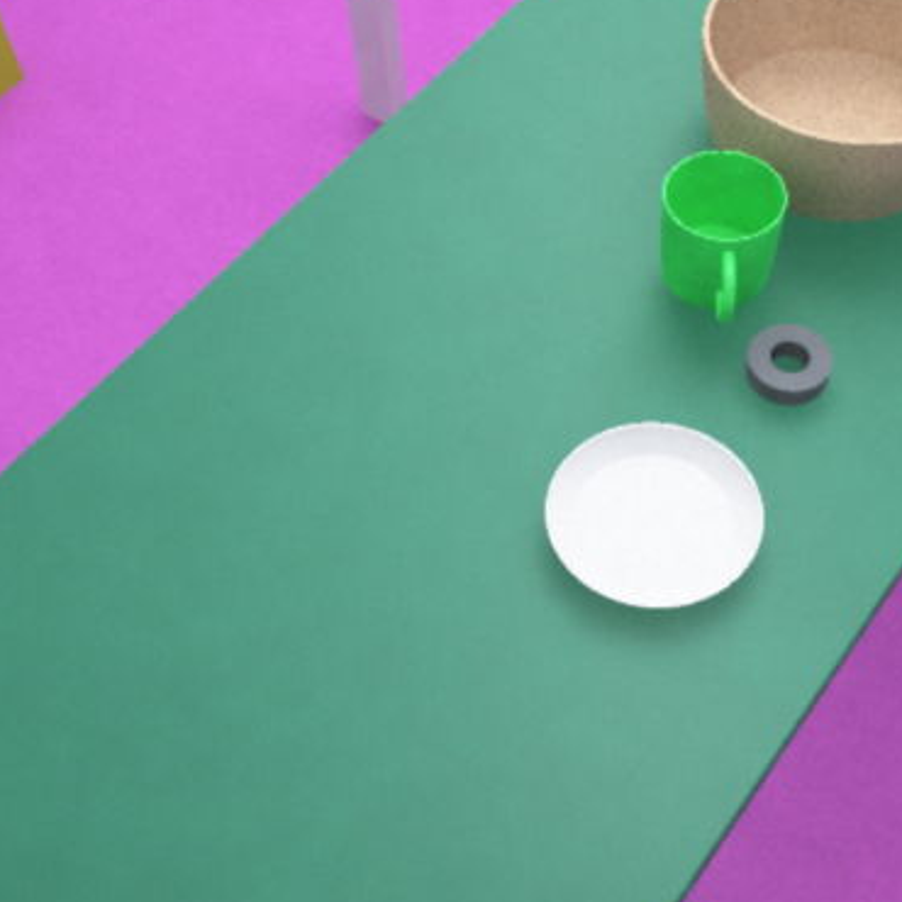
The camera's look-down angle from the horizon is 55 degrees.
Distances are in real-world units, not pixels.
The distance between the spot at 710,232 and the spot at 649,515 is 28.8 cm.
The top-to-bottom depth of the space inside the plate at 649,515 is 1.5 cm.
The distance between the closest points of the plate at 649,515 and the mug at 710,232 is 9.7 cm.
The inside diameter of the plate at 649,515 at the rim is 15.6 cm.
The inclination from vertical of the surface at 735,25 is 8 degrees.
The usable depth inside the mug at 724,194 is 8.1 cm.
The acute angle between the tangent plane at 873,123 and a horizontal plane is 0 degrees.
